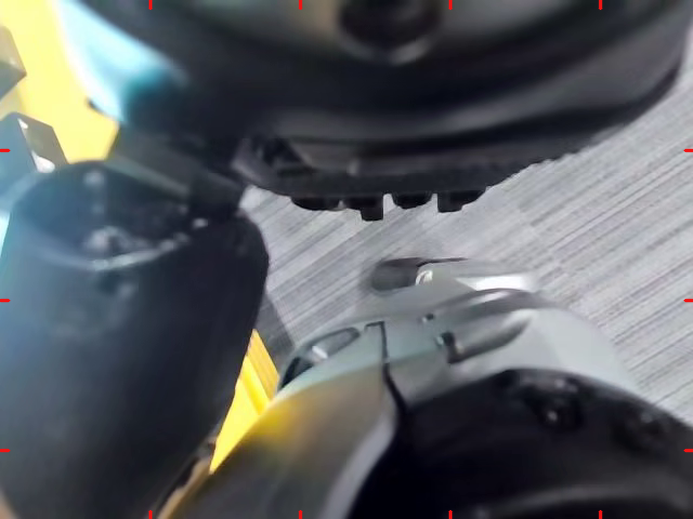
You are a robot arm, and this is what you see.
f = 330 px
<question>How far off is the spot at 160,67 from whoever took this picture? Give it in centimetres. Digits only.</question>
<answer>4.7</answer>
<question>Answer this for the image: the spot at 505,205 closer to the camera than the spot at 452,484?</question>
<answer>no</answer>
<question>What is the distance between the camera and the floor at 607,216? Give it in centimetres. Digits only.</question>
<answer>59.3</answer>
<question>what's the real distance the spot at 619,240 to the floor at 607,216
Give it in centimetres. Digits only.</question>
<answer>4.7</answer>
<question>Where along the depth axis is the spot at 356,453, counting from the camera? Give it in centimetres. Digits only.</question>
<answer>7.3</answer>
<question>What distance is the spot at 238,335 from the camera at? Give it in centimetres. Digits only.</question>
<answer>7.3</answer>
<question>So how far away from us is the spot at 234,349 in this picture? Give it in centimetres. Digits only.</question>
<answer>7.3</answer>
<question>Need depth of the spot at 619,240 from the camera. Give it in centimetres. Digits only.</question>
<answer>58.8</answer>
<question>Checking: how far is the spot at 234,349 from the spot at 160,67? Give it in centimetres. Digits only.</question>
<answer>5.4</answer>
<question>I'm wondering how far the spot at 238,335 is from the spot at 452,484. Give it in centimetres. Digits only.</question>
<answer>5.2</answer>
